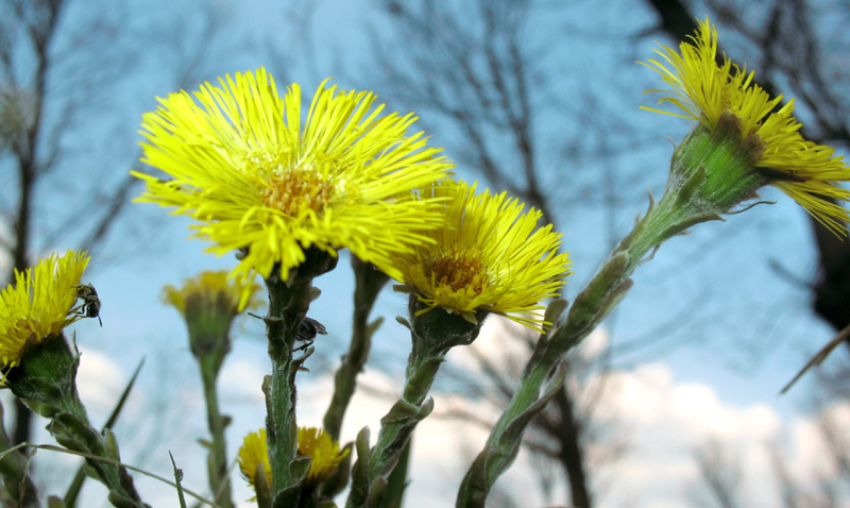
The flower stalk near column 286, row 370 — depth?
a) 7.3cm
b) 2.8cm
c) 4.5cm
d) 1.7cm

a

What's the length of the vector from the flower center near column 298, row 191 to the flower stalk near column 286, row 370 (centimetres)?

1.9cm

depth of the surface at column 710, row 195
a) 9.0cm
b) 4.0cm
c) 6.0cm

a

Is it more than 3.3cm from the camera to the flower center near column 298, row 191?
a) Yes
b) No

a

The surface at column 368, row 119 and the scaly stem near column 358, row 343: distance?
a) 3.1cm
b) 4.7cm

a

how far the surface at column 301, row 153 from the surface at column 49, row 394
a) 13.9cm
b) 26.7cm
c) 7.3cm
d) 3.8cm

d

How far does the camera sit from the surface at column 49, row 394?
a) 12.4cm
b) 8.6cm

b

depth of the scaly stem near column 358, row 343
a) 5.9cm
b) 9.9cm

b

